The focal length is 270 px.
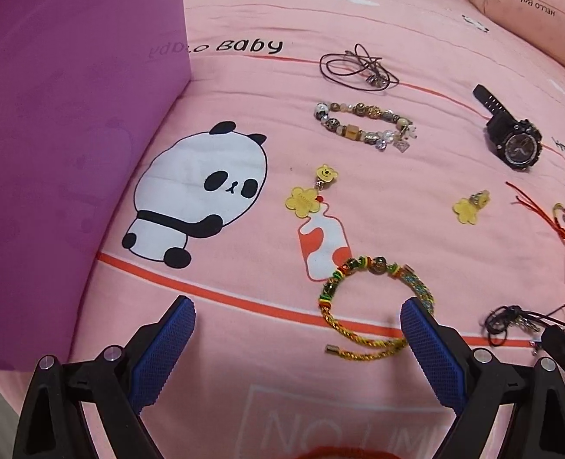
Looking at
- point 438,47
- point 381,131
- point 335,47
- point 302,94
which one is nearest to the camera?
point 381,131

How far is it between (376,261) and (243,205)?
0.085m

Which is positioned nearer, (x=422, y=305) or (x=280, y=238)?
(x=422, y=305)

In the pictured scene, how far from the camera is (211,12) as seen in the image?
34.5 cm

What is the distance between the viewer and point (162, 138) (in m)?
0.193

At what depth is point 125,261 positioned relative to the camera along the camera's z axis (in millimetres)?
146

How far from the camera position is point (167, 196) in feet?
0.545

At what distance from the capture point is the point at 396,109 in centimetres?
20.6

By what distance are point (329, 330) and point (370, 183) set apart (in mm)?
98

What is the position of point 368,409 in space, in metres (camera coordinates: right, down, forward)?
(0.041, 0.090, 0.105)

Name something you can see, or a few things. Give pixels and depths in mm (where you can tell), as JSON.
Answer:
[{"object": "pink bed sheet", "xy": [254, 22], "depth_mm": 305}, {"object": "purple box", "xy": [59, 130]}, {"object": "beaded bracelet", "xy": [359, 126]}, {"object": "dark cord necklace", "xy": [354, 67]}]

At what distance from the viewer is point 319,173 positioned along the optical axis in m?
0.165

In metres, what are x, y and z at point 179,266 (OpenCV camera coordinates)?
(-0.059, 0.021, 0.144)

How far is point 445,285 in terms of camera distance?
133mm

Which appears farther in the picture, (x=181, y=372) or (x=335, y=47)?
(x=335, y=47)

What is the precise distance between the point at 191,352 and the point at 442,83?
35.5 centimetres

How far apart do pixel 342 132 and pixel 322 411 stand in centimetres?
18.5

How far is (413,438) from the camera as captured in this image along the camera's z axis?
0.309 ft
